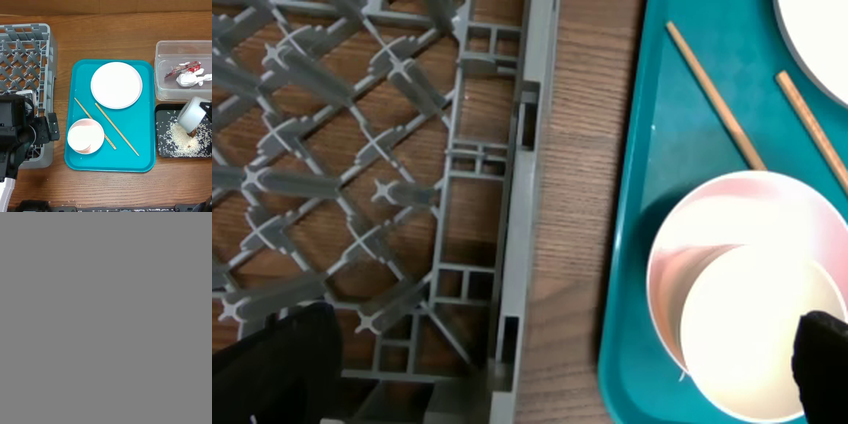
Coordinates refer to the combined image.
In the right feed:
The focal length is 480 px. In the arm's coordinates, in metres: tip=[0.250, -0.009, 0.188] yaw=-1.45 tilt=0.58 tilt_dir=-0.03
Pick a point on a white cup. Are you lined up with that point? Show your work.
White cup: pixel (754, 335)
Where the gripper would land: (536, 256)
Error right in the image ≈ 0.095 m
Error up in the image ≈ -0.029 m
Image right, in the arm's axes = (cos(yaw), sin(yaw)) = (cos(-1.45), sin(-1.45)) = (0.121, -0.993)
Image up, in the arm's axes = (-sin(yaw), cos(yaw)) = (0.993, 0.121)
Move = error right × image right + error up × image up = 0.095 × (0.121, -0.993) + (-0.029) × (0.993, 0.121) = (-0.017, -0.098) m
Target = tip + move = (0.250, -0.009) + (-0.017, -0.098) = (0.233, -0.107) m
Length of the move = √((-0.017)² + (-0.098)²) = 0.099 m
Lined up (within 0.02 m)? 0.099 ≥ 0.02, so no
